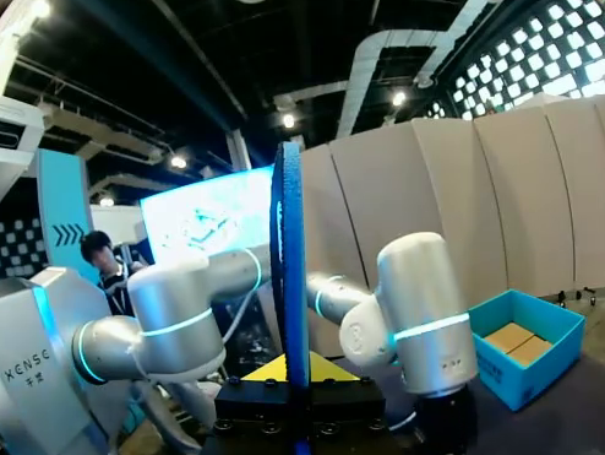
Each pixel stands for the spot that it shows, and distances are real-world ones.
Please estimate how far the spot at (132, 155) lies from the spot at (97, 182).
1.19 m

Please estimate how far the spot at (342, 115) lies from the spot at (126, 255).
6.25 m

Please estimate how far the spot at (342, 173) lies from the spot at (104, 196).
6.42 m

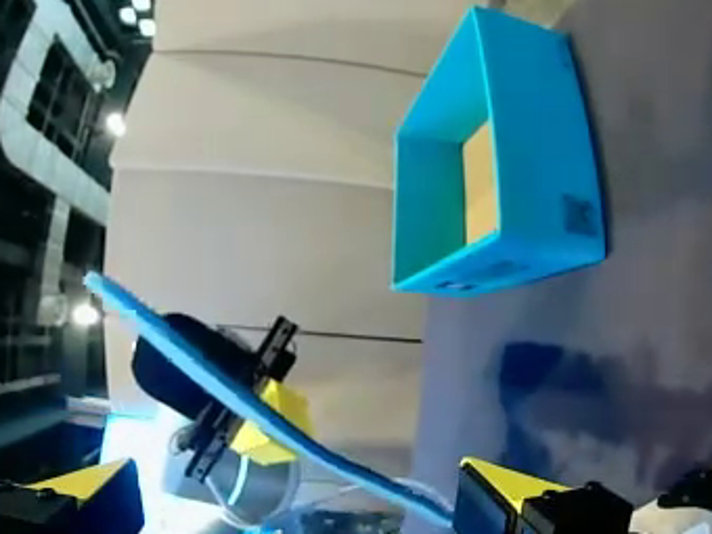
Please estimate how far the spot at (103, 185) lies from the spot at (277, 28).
5.18 m

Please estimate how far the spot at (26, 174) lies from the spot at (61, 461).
4.37 m

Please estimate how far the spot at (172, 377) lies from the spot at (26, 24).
5.93 m

